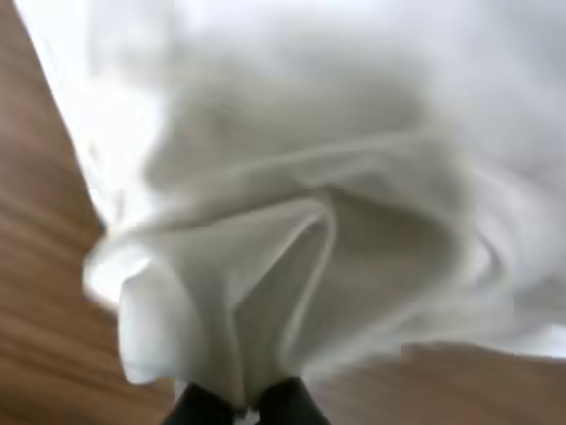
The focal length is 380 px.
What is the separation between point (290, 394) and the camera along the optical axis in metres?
0.063

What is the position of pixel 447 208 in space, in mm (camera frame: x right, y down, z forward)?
(59, -1, 144)

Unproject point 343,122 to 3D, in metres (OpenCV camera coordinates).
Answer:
(0.018, -0.027, 0.119)

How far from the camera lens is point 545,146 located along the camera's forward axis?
0.139 metres

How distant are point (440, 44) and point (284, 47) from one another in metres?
0.045

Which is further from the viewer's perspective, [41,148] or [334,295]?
[334,295]

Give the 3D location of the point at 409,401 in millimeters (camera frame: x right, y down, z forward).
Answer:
(68, 103, 212)

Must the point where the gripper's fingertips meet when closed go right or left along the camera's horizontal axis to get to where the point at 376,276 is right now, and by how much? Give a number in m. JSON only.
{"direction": "right", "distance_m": 0.045}

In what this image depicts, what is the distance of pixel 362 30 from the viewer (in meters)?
0.106

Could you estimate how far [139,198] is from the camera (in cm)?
11.3

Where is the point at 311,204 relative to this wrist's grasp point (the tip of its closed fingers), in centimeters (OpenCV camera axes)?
(1.8, -3.7, 3.4)

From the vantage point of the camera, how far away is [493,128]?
131 millimetres

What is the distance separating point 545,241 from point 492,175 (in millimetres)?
47

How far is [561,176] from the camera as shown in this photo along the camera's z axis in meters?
0.148

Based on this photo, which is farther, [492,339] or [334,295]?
[492,339]

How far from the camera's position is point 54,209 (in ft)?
0.359

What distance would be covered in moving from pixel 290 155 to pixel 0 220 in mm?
90

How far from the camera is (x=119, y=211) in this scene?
113mm

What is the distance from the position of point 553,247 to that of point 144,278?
164 millimetres

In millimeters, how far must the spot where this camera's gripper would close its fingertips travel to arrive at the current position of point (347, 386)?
118

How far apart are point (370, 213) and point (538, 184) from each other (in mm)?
65

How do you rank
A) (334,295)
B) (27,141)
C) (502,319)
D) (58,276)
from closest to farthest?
(27,141) < (58,276) < (334,295) < (502,319)

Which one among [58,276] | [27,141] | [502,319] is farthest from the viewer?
[502,319]

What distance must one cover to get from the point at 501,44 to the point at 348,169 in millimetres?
56

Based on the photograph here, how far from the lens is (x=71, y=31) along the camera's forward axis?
0.088 metres

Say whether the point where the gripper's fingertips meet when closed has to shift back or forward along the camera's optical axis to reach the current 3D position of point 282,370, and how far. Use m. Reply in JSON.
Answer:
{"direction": "back", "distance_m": 0.023}
